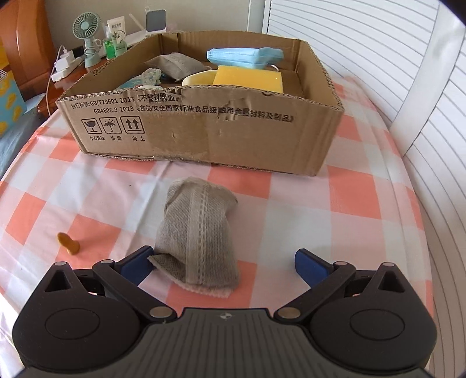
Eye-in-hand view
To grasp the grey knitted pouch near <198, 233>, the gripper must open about 51 millimeters.
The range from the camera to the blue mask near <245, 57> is 214 millimeters.
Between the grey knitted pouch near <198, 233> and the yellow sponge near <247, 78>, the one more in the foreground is the grey knitted pouch.
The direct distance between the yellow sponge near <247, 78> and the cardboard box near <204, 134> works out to 87 millimeters.
